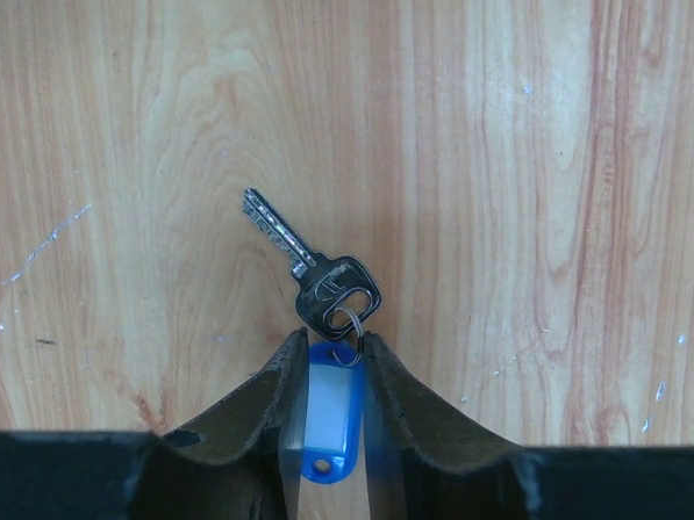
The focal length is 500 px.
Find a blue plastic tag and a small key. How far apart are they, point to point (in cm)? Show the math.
Blue plastic tag: at (336, 382), depth ≈ 14.6 cm
Small key: at (333, 279), depth ≈ 15.0 cm
Gap across the image ≈ 3.0 cm
Depth gap = 15.0 − 14.6 = 0.4 cm
Straight-line distance = √(gap across the image² + depth gap²) = √(3.0² + 0.4²) = 3.0 cm
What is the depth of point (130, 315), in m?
0.165
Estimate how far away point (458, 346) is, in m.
0.152
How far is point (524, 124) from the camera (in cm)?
13.9
